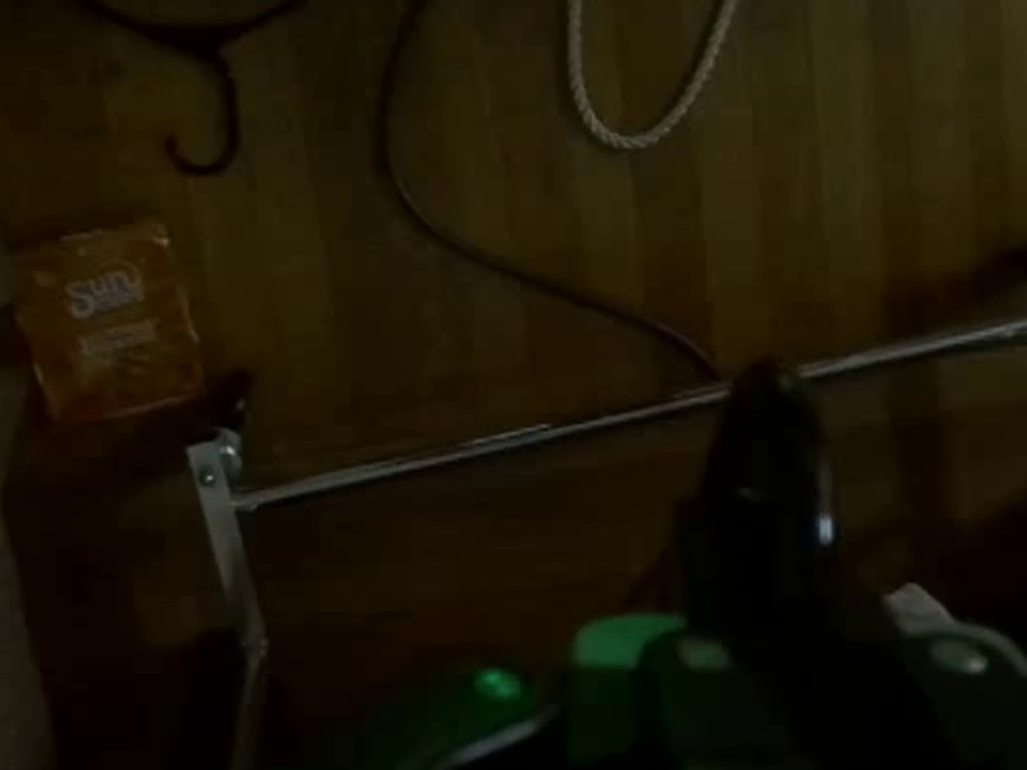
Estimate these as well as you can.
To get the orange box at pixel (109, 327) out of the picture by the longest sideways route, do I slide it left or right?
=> Right
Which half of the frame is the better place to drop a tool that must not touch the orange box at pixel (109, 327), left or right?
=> Right
